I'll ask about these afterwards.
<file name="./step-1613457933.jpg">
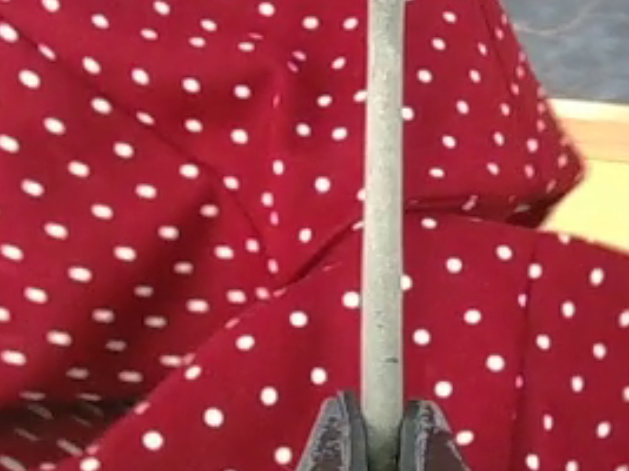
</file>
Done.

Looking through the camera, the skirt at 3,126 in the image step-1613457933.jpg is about 0.23 m away.
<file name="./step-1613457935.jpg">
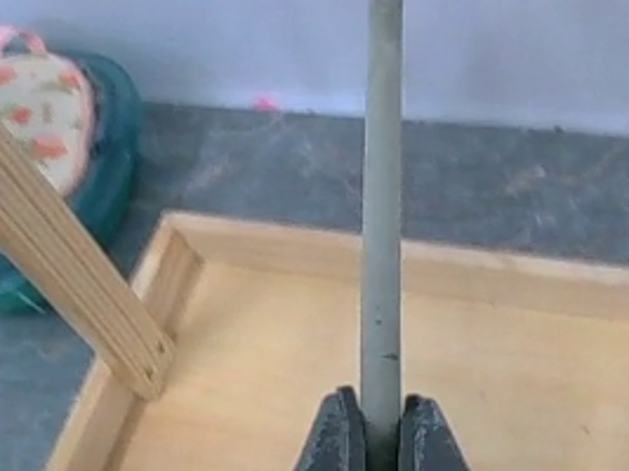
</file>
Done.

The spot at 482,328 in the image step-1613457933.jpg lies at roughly 0.22 m from the camera.
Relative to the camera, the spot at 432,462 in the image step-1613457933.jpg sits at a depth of 0.11 m.
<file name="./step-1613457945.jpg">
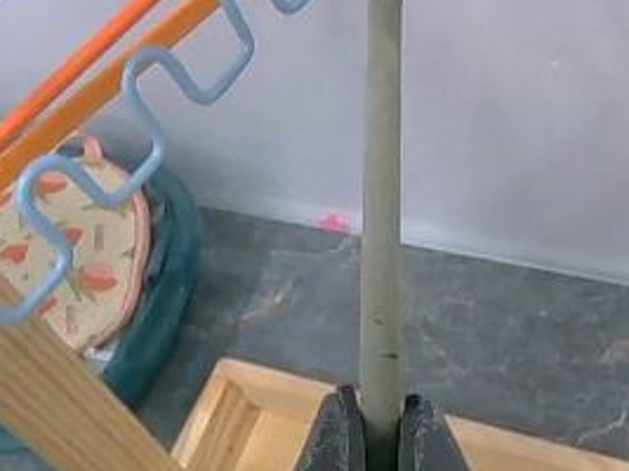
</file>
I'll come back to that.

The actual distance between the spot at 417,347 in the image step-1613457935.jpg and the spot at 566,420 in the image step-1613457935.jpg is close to 0.12 m.
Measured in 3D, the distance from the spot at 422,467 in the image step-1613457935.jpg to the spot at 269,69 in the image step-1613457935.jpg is 0.75 m.
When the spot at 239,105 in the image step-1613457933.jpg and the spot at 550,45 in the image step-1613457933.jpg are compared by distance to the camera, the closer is the spot at 239,105 in the image step-1613457933.jpg.
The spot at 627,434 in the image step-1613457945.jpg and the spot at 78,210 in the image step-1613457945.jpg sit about 0.43 m from each other.
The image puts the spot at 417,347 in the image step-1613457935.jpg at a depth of 0.67 m.
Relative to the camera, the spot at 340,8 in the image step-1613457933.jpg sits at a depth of 0.25 m.
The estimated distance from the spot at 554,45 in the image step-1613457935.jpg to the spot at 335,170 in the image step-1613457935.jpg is 0.21 m.
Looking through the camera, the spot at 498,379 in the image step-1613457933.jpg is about 0.21 m away.
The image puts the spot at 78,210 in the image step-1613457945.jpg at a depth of 0.71 m.
